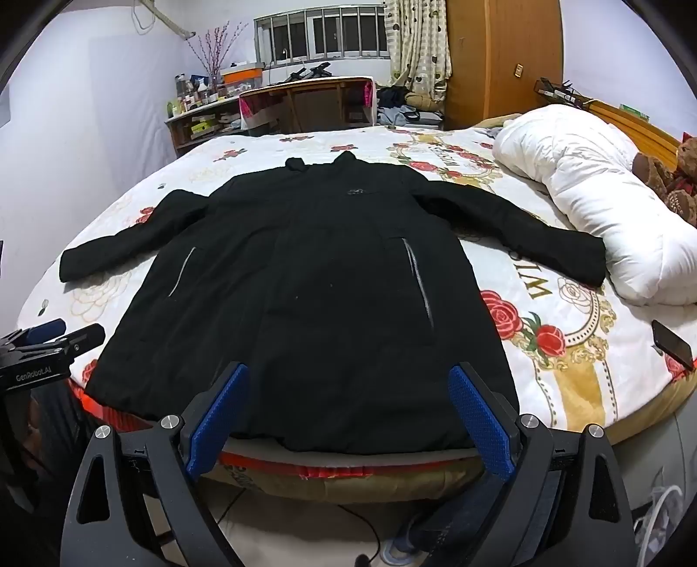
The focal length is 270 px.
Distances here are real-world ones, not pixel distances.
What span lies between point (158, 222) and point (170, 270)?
194mm

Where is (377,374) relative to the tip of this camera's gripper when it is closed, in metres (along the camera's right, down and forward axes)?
(0.026, 0.036, 0.104)

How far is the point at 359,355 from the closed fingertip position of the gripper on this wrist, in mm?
122

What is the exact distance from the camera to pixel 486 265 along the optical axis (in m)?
0.395

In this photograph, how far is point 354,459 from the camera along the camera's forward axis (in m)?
0.203

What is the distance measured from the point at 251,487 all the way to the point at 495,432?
281 millimetres

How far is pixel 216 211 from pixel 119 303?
10.70 inches

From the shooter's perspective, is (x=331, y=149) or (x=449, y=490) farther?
(x=331, y=149)

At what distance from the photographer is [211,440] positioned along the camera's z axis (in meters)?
0.069

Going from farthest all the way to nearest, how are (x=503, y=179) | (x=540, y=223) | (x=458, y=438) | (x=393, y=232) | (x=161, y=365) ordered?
(x=503, y=179)
(x=540, y=223)
(x=393, y=232)
(x=161, y=365)
(x=458, y=438)

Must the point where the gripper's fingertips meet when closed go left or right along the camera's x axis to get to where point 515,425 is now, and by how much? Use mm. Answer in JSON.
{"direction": "right", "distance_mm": 52}

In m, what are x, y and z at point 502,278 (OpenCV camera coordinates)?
(0.246, -0.022, 0.371)

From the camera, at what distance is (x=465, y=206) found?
1.376 feet

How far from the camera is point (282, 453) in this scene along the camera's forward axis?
20.4 cm

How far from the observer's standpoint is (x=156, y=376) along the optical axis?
234mm

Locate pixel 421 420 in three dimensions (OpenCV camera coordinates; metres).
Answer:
(0.062, 0.105, 0.199)

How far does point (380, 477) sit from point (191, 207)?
0.572 metres

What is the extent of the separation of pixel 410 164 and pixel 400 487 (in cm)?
81.3

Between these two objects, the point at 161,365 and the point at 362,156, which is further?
the point at 362,156

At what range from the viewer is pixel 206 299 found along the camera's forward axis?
1.063 ft

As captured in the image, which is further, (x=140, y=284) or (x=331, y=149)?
(x=331, y=149)

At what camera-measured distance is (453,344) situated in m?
0.255

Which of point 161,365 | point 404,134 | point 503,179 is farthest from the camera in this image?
point 404,134

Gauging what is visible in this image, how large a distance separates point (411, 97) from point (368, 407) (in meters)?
1.975

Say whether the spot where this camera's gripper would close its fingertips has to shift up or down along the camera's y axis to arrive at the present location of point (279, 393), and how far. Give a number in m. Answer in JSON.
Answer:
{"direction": "down", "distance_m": 0.050}

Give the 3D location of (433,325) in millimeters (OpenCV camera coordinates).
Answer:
(92, 34, 274)

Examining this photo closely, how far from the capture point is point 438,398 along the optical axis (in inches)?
8.31
